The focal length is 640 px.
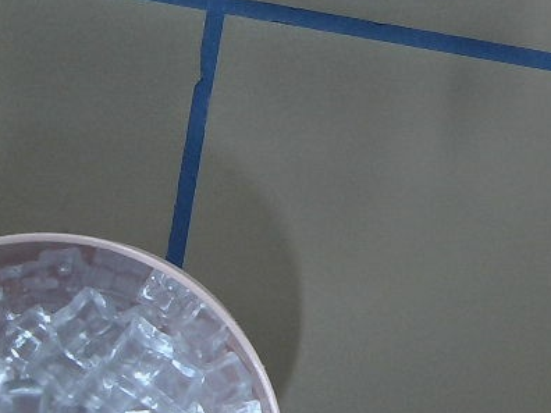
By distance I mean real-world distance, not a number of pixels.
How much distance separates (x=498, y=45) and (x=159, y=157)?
202 millimetres

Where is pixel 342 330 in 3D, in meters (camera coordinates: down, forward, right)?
(0.071, 0.373, 0.039)

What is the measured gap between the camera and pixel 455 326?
373 millimetres

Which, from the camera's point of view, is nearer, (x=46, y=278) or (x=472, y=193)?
(x=46, y=278)

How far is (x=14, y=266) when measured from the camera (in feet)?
1.011

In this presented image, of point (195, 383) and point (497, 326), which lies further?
point (497, 326)

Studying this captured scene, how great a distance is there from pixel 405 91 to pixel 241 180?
4.16 inches

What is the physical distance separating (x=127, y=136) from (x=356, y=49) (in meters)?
0.138

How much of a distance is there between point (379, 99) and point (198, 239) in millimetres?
130

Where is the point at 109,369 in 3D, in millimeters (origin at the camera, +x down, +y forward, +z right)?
(77, 315, -79)

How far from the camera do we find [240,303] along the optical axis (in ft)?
1.218

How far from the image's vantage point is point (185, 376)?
12.59 inches

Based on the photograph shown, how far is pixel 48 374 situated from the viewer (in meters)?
0.317

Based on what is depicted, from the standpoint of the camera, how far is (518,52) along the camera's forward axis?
35.6cm

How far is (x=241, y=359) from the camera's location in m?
0.321

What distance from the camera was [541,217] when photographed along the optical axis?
36.6 centimetres

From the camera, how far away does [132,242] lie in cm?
36.8

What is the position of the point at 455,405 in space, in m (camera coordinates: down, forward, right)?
(0.116, 0.377, 0.105)

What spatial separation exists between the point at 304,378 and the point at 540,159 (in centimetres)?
18.6

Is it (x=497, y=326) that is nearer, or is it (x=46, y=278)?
(x=46, y=278)

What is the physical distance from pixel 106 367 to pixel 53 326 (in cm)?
3.3
